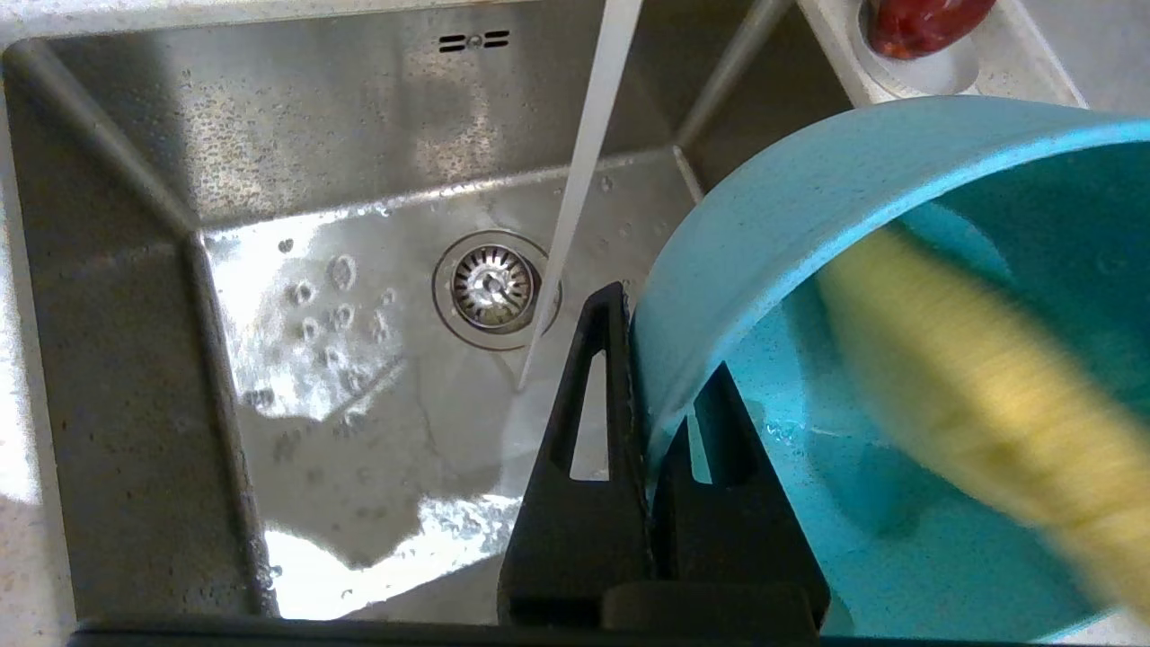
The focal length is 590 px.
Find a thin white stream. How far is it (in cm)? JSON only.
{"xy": [613, 32], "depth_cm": 19.9}
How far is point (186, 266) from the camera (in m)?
0.46
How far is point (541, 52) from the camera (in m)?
0.42
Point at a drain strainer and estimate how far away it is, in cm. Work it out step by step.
Location: (485, 286)
Edge pixels: (474, 344), (497, 231)
Size in the image = sqrt((497 - 474)^2 + (344 - 231)^2) = 115 px
Physical size ≈ 10.9 cm
Depth = focal length * physical size / size in the image = 590 * 10.9 / 115 = 55.9 cm
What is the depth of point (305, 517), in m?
0.44
